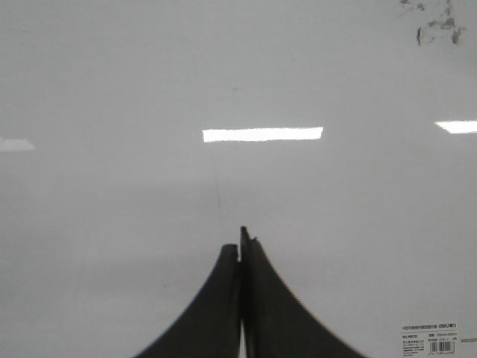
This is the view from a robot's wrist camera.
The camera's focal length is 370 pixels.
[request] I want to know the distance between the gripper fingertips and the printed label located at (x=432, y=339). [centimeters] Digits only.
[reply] 29.2
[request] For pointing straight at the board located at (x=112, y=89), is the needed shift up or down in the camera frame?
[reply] up
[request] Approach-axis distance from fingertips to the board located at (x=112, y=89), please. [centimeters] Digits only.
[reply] 22.0
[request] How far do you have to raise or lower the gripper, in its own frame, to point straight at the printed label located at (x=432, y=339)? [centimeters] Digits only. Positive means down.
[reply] 18.2
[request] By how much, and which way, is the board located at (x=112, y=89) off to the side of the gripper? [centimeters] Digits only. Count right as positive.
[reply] -11.0
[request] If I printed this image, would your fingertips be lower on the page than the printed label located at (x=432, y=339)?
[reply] no
